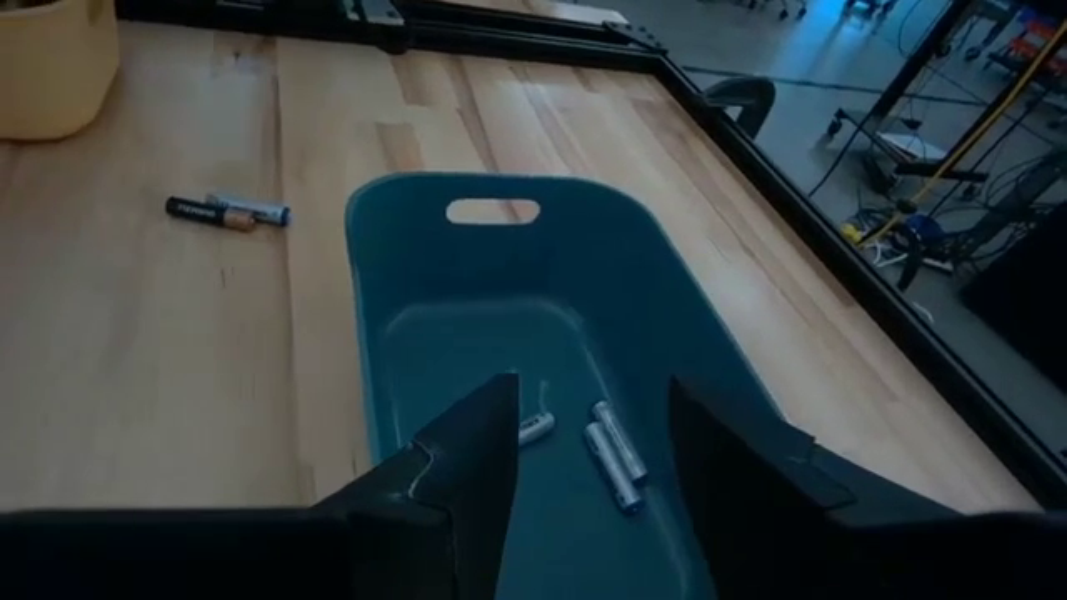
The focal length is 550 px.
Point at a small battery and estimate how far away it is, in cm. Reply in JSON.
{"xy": [627, 499], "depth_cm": 23.6}
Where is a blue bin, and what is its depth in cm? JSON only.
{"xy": [557, 299], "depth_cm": 30.8}
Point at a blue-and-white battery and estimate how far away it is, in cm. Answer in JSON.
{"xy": [536, 427], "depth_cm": 25.0}
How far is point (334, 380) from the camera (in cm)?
25.2
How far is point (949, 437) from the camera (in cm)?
32.9
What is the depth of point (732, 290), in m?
0.38
